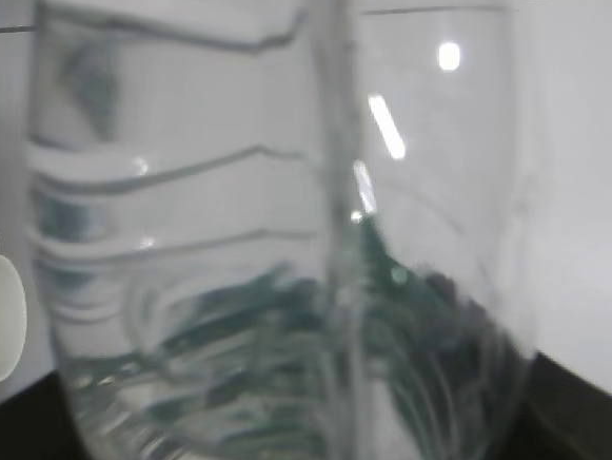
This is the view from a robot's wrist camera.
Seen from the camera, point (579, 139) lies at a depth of 17.1 inches.
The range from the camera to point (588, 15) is 17.5 inches.
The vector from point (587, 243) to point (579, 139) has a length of 3.4 inches.
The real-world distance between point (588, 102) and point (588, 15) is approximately 3.1 inches.
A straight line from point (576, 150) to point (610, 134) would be 1.3 inches long.
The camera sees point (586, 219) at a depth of 16.9 inches.
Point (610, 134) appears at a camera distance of 17.1 inches.
